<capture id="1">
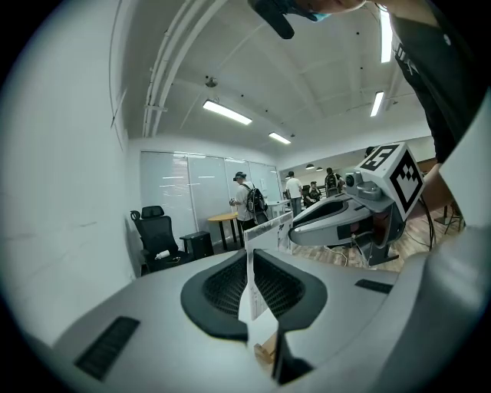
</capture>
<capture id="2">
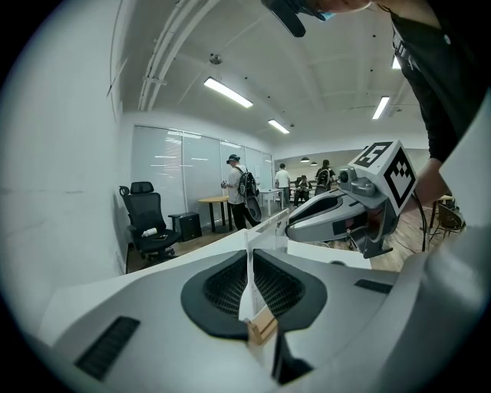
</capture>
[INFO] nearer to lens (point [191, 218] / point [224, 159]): point [191, 218]
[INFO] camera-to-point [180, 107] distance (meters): 2.00
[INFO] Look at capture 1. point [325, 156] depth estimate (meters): 4.02
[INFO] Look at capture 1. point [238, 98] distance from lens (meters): 2.33
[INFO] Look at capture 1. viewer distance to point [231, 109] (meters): 1.86
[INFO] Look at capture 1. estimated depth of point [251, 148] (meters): 4.01
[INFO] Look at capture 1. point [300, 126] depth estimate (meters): 3.89
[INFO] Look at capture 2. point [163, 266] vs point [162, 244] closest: point [163, 266]
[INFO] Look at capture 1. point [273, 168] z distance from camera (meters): 4.90
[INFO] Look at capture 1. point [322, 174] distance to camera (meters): 5.29
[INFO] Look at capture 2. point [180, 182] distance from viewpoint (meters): 2.24
